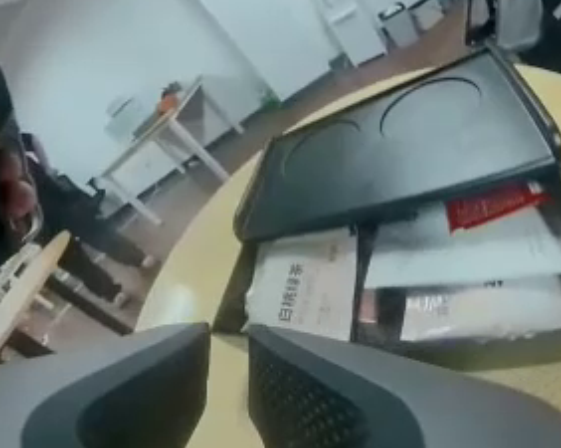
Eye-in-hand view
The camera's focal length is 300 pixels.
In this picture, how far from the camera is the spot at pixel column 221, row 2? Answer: 3038 mm.
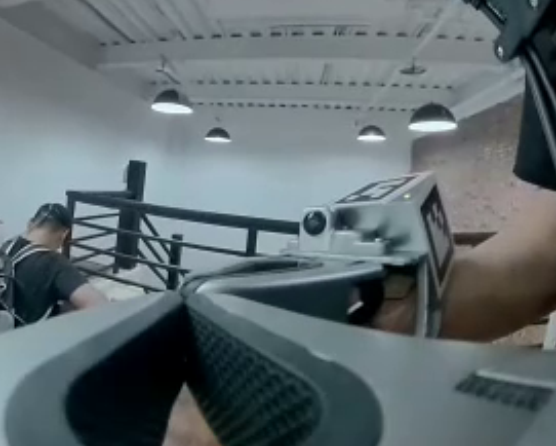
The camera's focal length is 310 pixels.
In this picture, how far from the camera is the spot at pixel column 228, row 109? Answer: 6625 mm.
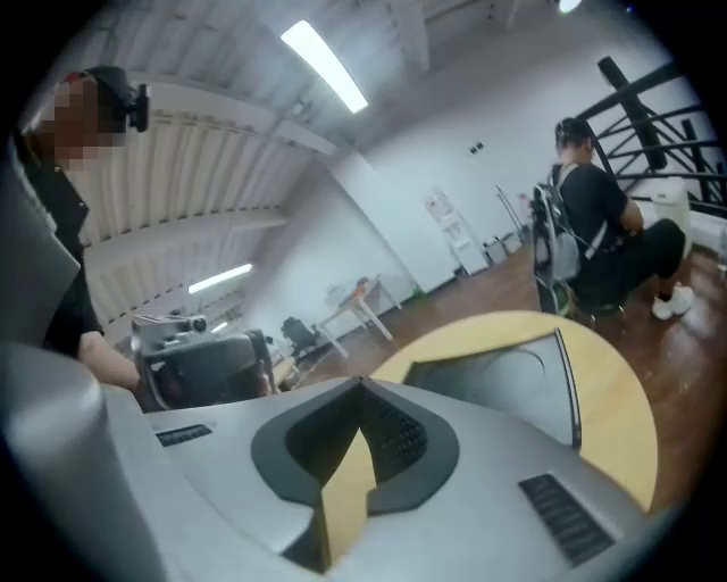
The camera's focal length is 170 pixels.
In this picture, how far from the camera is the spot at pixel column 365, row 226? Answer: 4087 mm.
